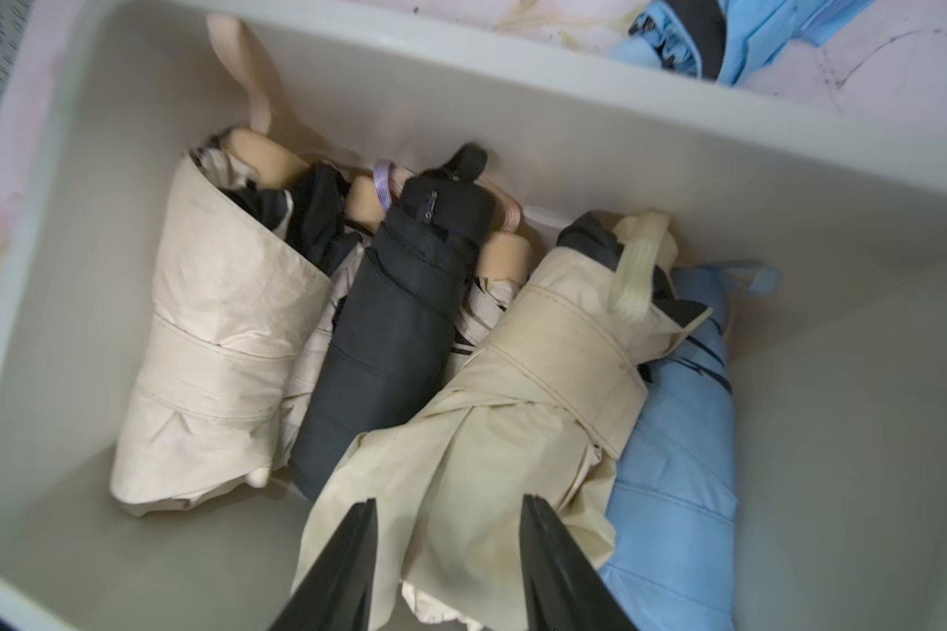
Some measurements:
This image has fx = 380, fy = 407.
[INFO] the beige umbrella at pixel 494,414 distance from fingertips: 39 mm.
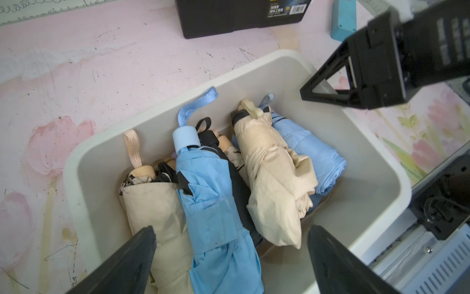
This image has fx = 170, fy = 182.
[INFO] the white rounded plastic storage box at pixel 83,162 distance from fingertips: 157 mm.
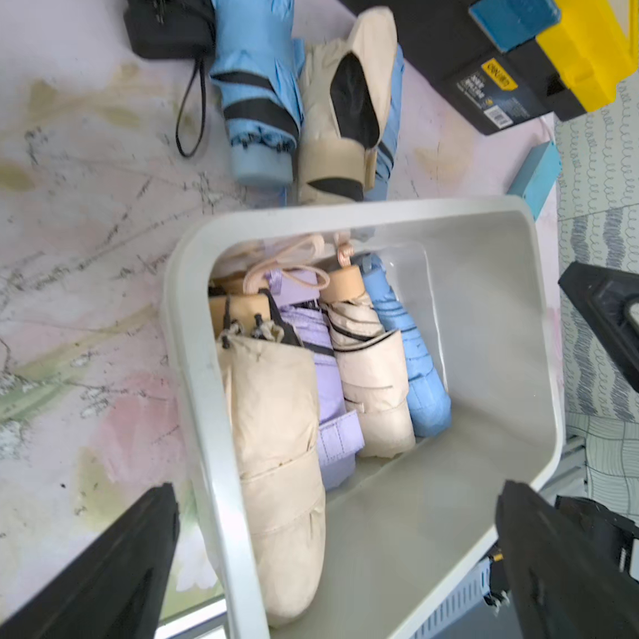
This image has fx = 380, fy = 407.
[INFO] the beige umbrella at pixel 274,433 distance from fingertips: 98 mm.
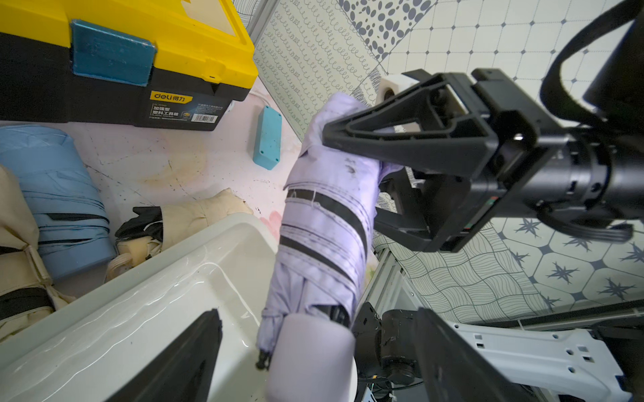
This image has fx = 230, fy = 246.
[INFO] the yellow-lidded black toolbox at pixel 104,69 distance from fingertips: 329 mm.
